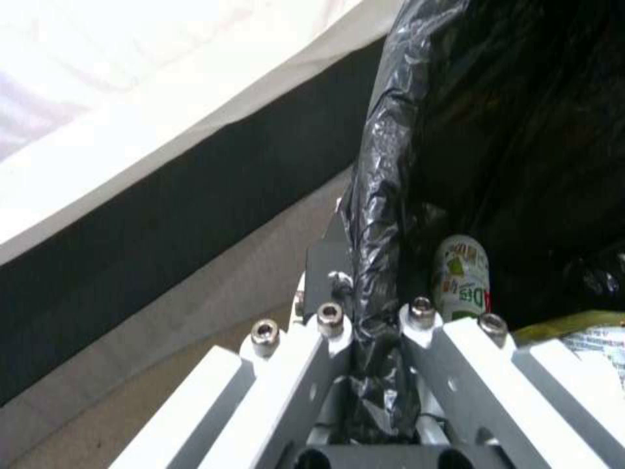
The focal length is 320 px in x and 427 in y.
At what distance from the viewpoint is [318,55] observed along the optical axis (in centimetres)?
31.0

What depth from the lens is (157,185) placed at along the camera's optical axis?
0.948 feet

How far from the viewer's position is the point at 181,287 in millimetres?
395

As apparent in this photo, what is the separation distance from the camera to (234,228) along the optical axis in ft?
1.231

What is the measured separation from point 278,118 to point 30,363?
306 mm

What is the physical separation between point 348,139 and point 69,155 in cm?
28.9

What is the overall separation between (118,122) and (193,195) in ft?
0.323

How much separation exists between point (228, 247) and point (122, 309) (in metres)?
0.124

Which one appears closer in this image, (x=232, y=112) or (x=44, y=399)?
(x=232, y=112)

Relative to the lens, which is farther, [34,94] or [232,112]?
[232,112]

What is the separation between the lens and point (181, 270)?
0.363 metres

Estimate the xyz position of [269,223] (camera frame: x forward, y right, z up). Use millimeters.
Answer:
(406, -53, 13)

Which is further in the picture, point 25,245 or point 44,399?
point 44,399

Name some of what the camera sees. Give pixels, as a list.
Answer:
- small bottle (461,279)
- black liner (384,196)

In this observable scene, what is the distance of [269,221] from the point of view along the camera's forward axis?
1.333 ft

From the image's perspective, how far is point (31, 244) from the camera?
0.812 ft

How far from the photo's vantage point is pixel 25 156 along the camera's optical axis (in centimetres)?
20.6

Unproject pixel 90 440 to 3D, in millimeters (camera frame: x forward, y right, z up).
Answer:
(430, -303, -209)
